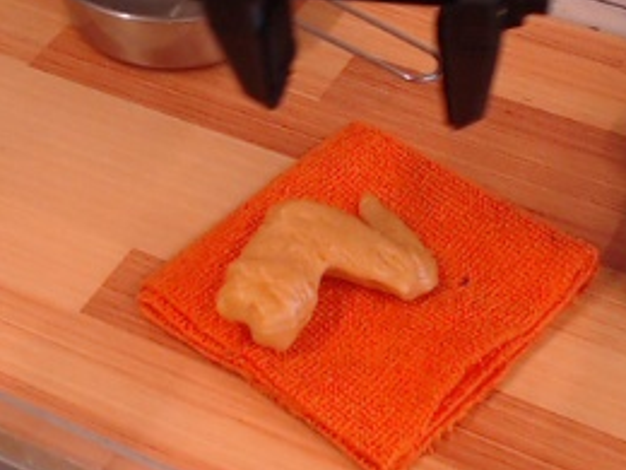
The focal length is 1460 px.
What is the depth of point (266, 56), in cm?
40.2
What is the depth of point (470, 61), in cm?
37.8
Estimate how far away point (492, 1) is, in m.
0.361
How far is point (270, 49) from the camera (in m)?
0.406
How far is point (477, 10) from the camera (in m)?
0.364
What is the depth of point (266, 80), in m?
0.405
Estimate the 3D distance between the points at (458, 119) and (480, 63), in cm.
2.4
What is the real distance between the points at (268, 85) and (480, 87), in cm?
6.1
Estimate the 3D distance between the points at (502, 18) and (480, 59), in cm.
1.2
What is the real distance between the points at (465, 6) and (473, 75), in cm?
2.5
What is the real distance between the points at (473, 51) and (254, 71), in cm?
6.3
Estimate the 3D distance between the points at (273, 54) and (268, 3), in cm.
1.5
